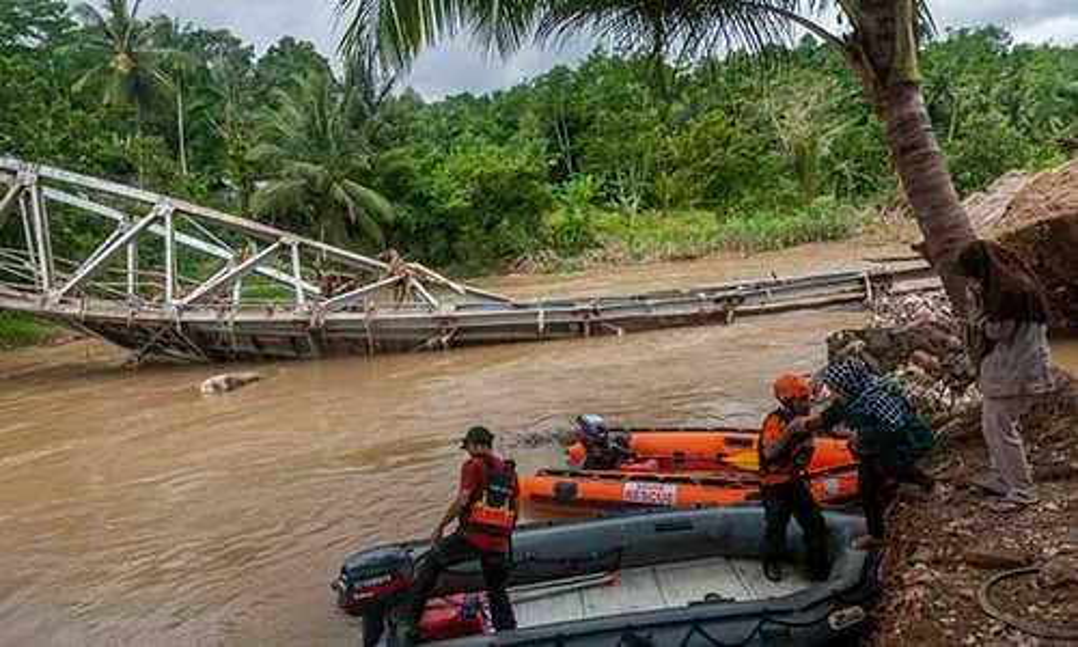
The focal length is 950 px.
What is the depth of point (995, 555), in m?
3.871
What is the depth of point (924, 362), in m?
8.367
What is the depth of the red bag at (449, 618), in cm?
480.9
